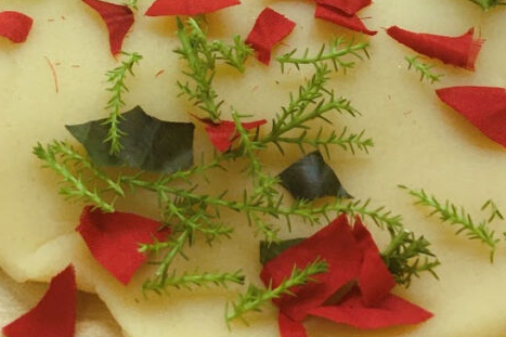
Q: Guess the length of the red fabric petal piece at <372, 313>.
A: around 2.7 cm
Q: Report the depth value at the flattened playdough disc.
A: around 39.8 cm
